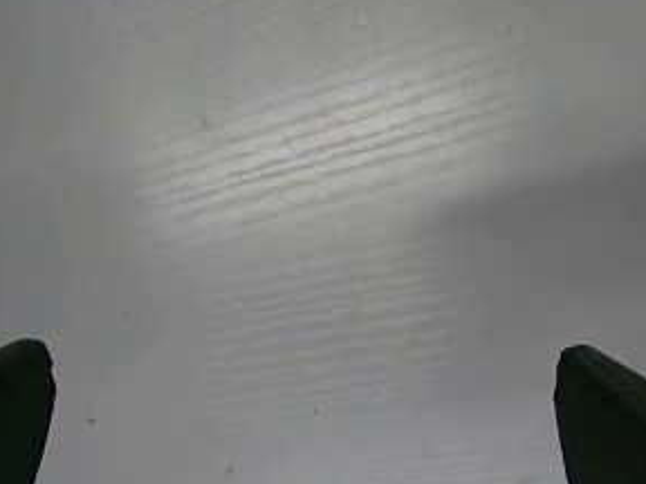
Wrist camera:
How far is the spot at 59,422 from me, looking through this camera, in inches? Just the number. 12.6
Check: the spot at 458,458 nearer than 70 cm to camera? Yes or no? Yes.
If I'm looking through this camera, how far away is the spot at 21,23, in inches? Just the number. 11.6
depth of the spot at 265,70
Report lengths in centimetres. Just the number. 26.8
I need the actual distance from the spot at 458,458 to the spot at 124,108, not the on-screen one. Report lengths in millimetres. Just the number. 153
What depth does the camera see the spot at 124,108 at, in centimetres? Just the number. 28.7
